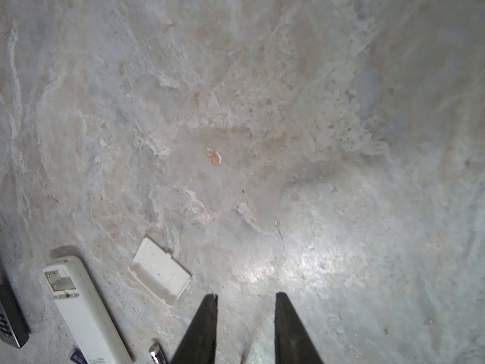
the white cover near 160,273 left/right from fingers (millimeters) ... left: 65
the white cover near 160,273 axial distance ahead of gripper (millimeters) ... 75
